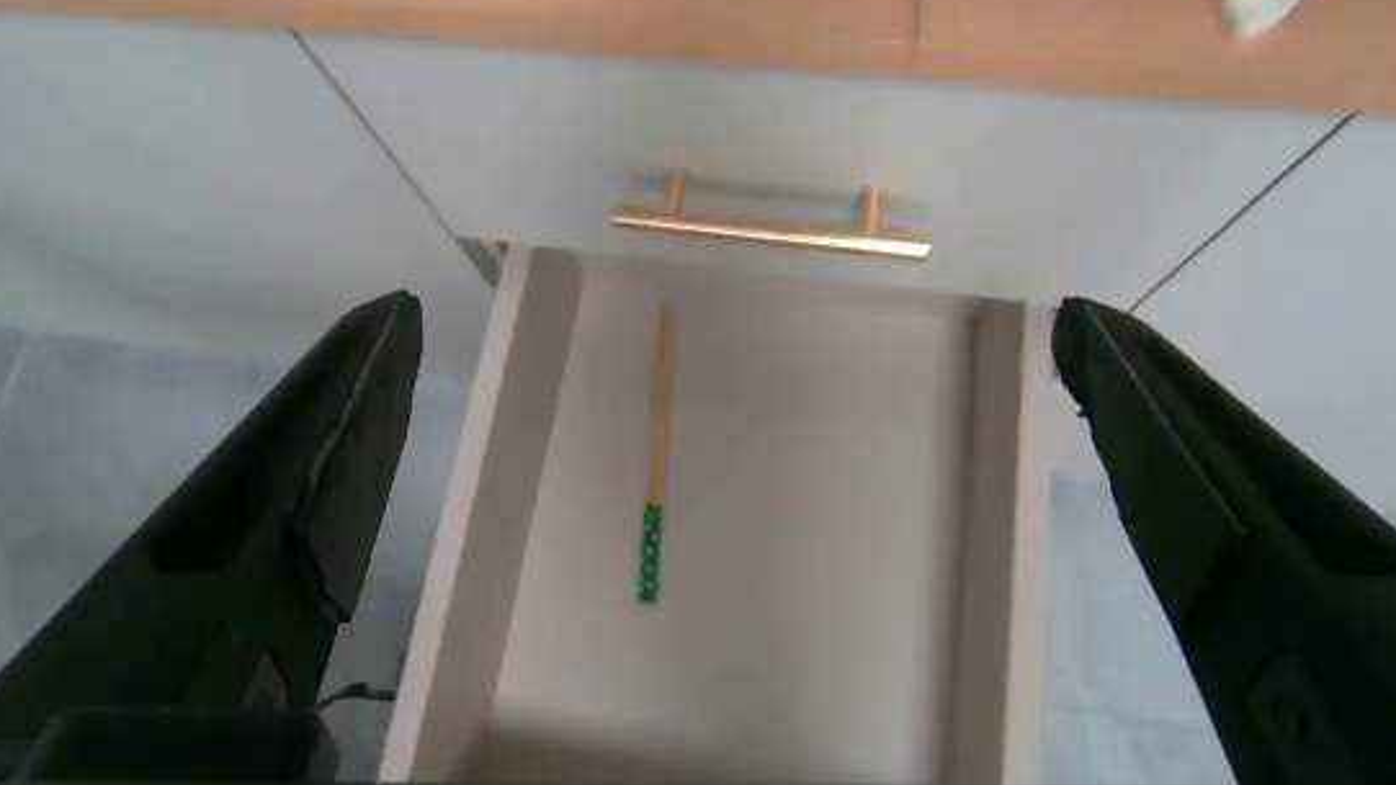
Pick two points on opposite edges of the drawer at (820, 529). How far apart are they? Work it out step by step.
Actual size ≈ 35.2 cm
Endpoints: (444, 513), (1047, 539)
Size in the image = √((1047 − 444)² + (539 − 513)²) = 604 px
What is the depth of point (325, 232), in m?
0.504
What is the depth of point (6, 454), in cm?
111.4
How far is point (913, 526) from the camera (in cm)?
61.5
